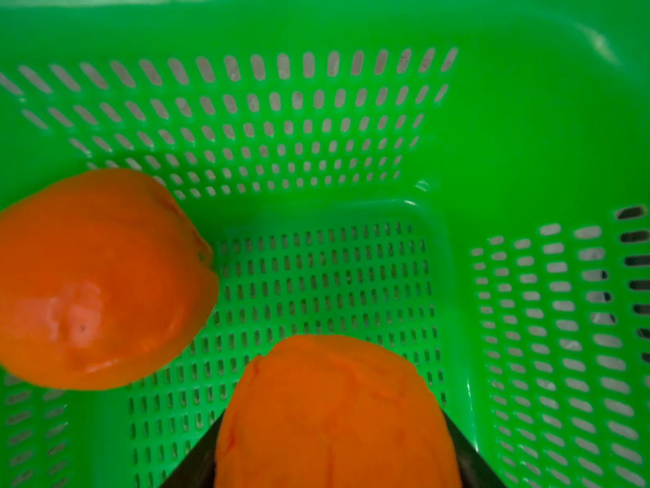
Euclidean point (227,284)–point (27,75) (cm) = 10
Euclidean point (54,175)–point (129,25) (cm) = 6
Euclidean point (210,400)–point (16,81) (cm) = 14
distance camera to point (210,400) (cm) = 14
depth at point (54,175) (cm) = 10
range to point (27,75) (cm) = 8
